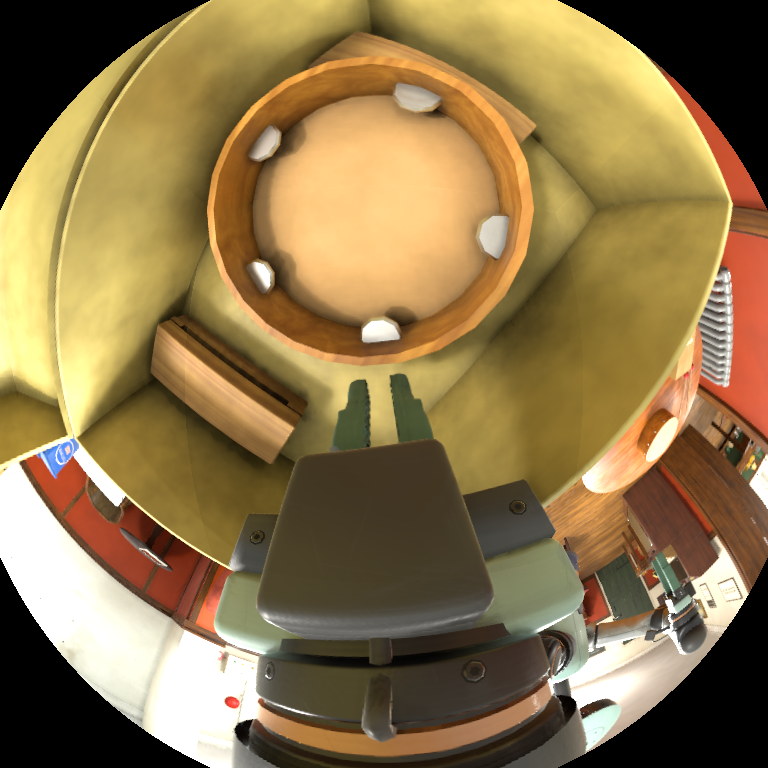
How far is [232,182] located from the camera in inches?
4.01

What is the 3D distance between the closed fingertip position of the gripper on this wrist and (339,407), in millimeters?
63

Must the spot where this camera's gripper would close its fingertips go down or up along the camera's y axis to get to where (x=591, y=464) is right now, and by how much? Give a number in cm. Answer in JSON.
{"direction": "down", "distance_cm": 2.8}

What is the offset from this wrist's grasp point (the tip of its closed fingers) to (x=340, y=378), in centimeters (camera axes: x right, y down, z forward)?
(-3.3, -0.7, 3.7)

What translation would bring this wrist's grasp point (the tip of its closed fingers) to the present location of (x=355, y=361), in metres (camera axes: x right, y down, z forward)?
(-0.014, -0.016, -0.018)

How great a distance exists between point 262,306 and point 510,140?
0.553ft

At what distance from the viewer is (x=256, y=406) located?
174 millimetres

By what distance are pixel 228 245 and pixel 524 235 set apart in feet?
0.556

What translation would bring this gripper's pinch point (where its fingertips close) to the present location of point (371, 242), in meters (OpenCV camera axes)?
(-0.005, -0.091, -0.026)

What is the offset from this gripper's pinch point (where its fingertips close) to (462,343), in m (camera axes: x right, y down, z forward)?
(0.064, -0.034, 0.021)

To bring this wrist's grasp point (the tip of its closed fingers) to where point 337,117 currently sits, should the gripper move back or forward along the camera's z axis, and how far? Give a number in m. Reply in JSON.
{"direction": "back", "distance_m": 0.077}

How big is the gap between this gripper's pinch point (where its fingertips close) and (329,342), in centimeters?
4.5

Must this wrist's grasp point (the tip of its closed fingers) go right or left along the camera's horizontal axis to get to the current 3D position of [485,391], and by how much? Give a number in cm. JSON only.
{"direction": "right", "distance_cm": 7.0}

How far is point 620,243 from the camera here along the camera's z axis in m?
0.094

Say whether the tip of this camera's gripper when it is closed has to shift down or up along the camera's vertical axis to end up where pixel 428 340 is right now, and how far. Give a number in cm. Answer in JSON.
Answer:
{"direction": "up", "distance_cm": 2.7}

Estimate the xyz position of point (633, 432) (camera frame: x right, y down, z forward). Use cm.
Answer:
(71.6, 13.9, 46.7)

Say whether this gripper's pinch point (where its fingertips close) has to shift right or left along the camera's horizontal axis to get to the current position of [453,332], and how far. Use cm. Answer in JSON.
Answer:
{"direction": "right", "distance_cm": 3.9}

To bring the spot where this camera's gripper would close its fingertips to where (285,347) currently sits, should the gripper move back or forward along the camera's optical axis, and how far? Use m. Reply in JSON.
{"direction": "forward", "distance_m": 0.027}

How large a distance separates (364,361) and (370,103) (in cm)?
16.7

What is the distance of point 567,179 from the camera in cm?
12.1
